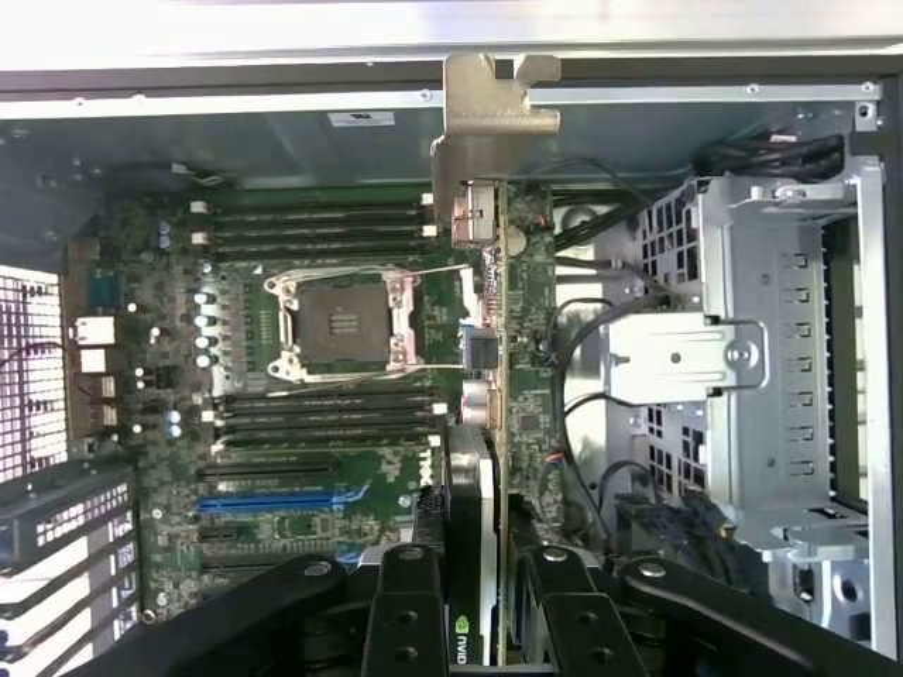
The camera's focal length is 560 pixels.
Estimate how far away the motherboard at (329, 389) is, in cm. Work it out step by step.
Actual size ≈ 29.7 cm
Opposite edges: (90, 415), (546, 367)
Size in pixels = √((546 − 90)² + (415 − 367)²) = 459 px
Distance from the camera = focal length × actual size ÷ size in pixels = 560 × 29.7 ÷ 459 = 36.2 cm
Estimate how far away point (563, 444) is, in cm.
37.2
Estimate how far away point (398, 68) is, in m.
0.222
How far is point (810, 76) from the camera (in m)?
0.235
